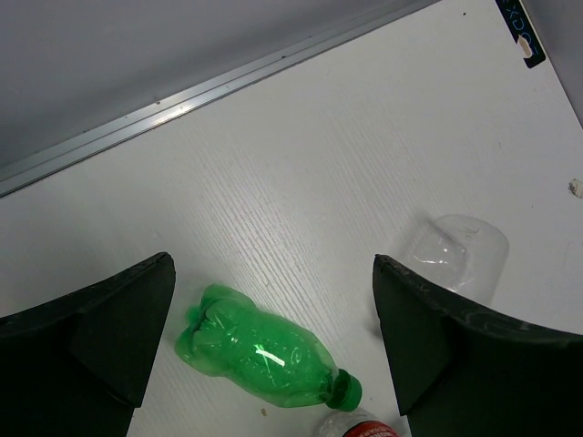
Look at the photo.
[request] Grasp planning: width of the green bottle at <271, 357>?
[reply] 0.058 meters
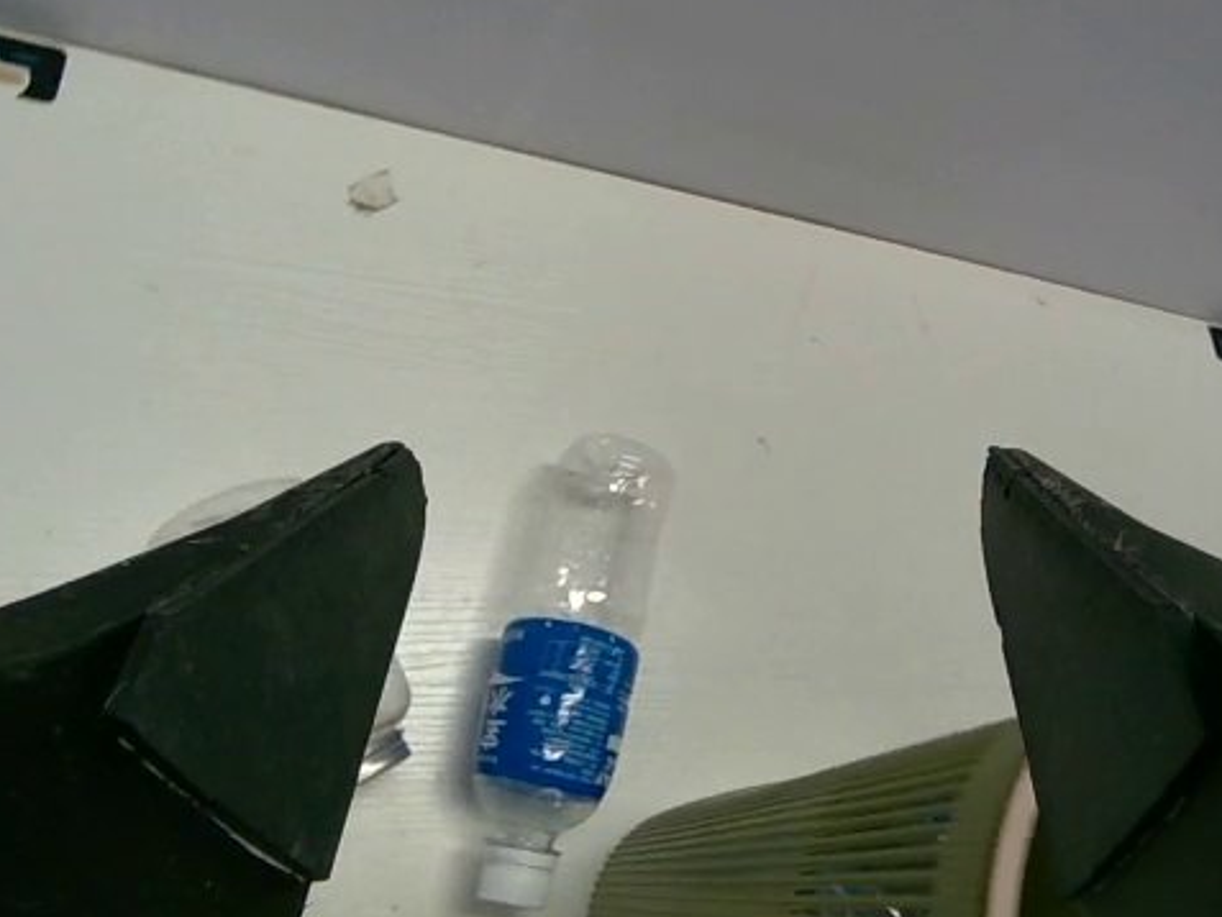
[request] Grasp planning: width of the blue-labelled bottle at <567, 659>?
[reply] 0.061 meters
